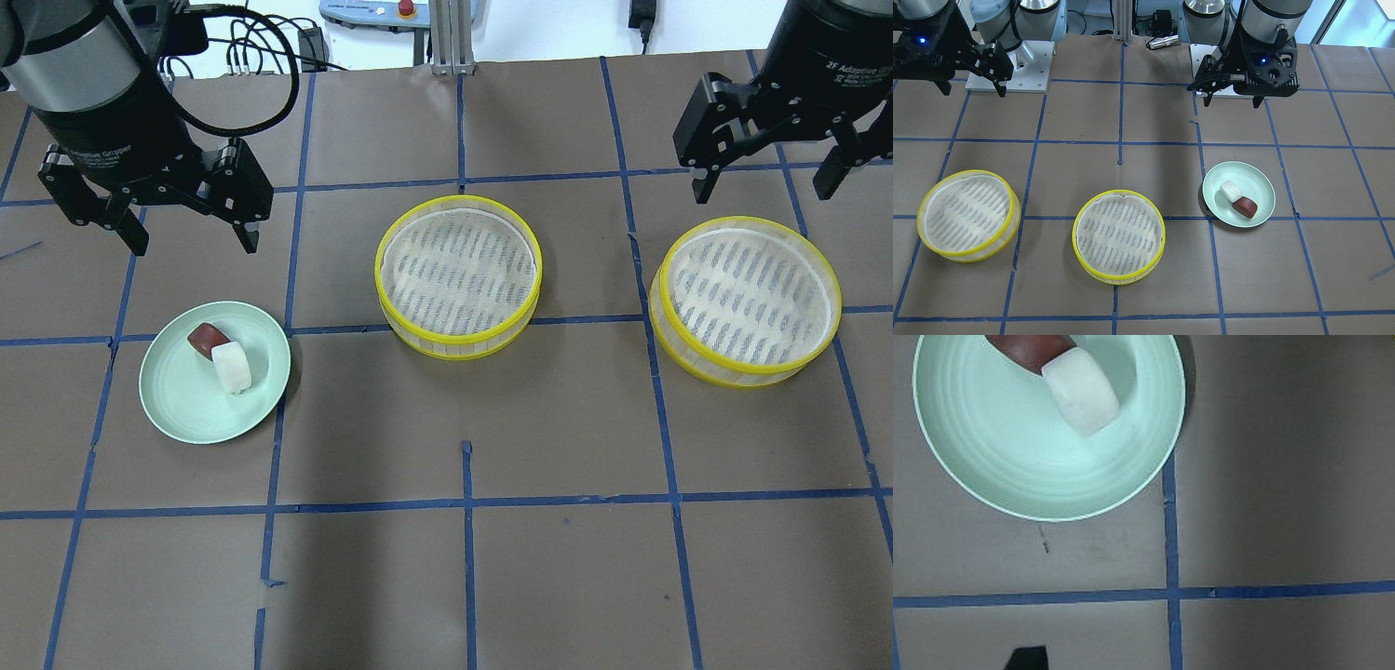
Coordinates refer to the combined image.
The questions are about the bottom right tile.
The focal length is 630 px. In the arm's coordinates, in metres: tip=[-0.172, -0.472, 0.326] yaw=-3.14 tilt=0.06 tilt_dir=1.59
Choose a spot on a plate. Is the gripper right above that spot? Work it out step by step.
Plate: pixel (996, 466)
Where the gripper would land: (1206, 437)
Offset right in the image ≈ -0.162 m
Offset up in the image ≈ -0.018 m
Image right, in the arm's axes = (cos(yaw), sin(yaw)) = (cos(-3.14), sin(-3.14)) = (-1.000, -0.002)
Image up, in the arm's axes = (-sin(yaw), cos(yaw)) = (0.002, -1.000)
Move = offset right · image right + offset up · image up = -0.162 · (-1.000, -0.002) + (-0.018) · (0.002, -1.000) = (0.162, 0.018) m
Goal = tip + move = (-0.172, -0.472) + (0.162, 0.018) = (-0.010, -0.454) m
Distance to move = √(0.162² + 0.018²) = 0.163 m
Lined up (within 0.02 m)? 0.163 ≥ 0.02, so no
